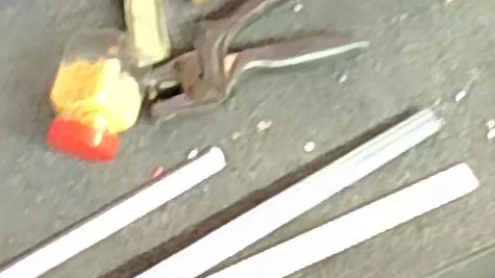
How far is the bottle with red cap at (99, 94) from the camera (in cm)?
54.1
